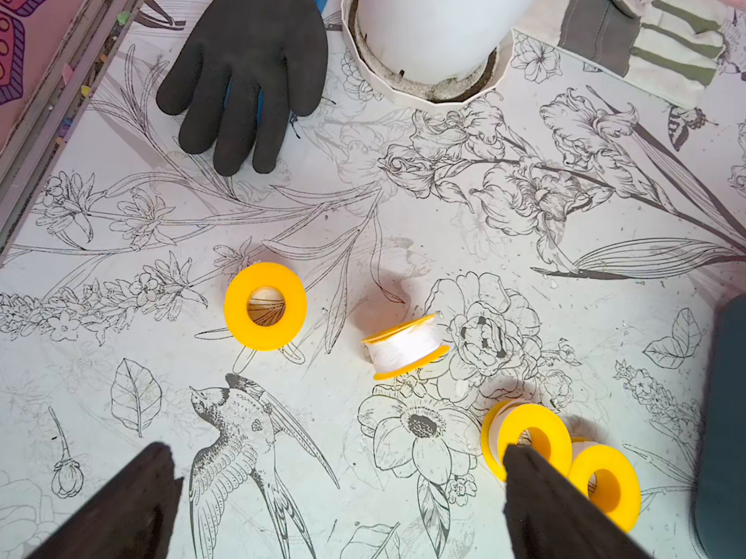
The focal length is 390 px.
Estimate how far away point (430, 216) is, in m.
0.341
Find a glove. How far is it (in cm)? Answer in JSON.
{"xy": [247, 74], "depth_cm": 31.7}
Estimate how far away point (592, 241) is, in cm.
35.8
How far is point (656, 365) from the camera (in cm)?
34.0
